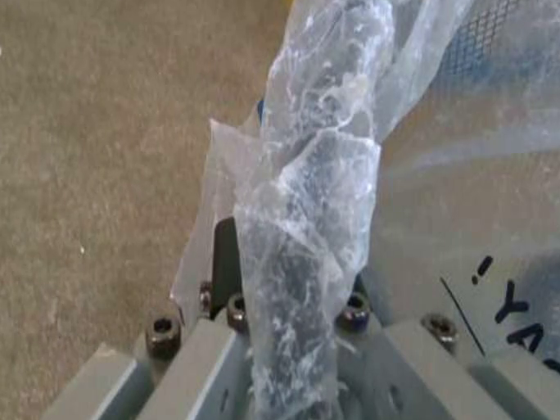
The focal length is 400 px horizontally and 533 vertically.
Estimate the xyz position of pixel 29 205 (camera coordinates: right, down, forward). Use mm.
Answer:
(-260, -4, 388)

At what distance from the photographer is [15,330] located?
0.333 meters

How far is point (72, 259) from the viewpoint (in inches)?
15.06

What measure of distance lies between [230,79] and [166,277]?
274 millimetres

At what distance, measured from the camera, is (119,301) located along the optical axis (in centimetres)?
38.4

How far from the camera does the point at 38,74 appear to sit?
46.4cm

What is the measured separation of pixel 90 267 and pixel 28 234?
6.6cm

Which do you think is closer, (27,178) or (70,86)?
(27,178)

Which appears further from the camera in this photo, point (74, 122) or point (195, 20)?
point (195, 20)

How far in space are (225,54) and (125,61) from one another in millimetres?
156

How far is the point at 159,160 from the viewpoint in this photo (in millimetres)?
480

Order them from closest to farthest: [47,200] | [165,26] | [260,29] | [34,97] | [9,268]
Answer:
[9,268]
[47,200]
[34,97]
[165,26]
[260,29]

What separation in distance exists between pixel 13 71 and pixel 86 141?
0.378 feet

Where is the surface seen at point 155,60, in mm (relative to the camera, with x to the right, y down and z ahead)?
(-176, -158, 553)

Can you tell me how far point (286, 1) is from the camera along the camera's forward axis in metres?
0.753

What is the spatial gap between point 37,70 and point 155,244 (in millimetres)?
231

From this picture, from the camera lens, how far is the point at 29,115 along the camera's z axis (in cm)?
43.5

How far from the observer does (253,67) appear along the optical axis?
62.9 cm

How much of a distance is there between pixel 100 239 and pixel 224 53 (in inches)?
12.38

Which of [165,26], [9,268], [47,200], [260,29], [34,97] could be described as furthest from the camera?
[260,29]

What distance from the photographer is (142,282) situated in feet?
1.320

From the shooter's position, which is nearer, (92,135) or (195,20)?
(92,135)

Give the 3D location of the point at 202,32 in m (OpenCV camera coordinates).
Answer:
(-0.122, -0.209, 0.621)
